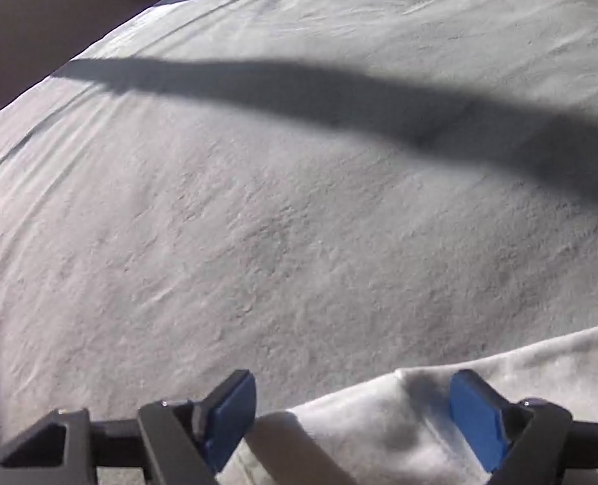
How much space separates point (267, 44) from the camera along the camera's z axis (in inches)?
18.02

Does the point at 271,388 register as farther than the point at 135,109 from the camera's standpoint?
No

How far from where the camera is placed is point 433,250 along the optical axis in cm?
19.3

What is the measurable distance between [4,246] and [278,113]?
0.898ft

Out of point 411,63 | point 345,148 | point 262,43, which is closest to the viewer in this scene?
point 345,148

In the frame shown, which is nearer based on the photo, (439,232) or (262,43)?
(439,232)

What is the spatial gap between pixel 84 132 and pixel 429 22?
1.257 ft

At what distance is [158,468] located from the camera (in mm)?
73

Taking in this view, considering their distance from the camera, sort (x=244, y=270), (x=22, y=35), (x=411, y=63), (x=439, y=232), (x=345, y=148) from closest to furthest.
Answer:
(x=439, y=232), (x=244, y=270), (x=345, y=148), (x=411, y=63), (x=22, y=35)

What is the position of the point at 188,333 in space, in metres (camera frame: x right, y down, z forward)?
(-0.050, 0.041, 0.212)

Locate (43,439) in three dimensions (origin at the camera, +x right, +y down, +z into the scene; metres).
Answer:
(-0.053, 0.038, 0.081)

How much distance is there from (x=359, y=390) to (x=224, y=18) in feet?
2.010

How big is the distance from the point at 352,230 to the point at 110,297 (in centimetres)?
14.0

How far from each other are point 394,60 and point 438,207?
168mm

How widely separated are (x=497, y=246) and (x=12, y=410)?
0.260 m

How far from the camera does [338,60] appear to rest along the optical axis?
361 millimetres

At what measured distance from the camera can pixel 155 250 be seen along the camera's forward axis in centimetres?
27.0

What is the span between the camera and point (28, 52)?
1771mm

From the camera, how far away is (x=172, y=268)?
0.251 metres

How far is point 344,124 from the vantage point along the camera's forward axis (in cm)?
28.8

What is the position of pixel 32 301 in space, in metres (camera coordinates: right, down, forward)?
(-0.182, 0.037, 0.289)

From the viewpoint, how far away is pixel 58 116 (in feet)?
2.043

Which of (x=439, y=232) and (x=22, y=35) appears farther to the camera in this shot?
(x=22, y=35)
